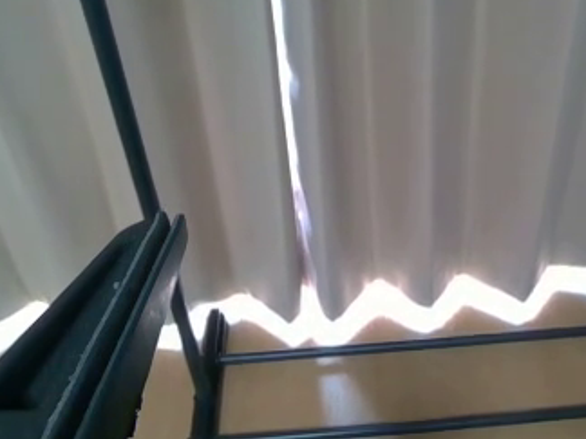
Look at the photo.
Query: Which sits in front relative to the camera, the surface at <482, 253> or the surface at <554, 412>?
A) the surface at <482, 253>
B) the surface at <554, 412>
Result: B) the surface at <554, 412>
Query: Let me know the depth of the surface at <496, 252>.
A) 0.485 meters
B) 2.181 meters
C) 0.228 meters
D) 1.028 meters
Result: D) 1.028 meters
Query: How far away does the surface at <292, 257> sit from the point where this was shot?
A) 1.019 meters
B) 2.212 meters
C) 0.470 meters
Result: A) 1.019 meters
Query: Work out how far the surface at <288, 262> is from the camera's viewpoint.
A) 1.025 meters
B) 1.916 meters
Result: A) 1.025 meters
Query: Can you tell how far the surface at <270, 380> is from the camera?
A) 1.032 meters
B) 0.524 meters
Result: A) 1.032 meters
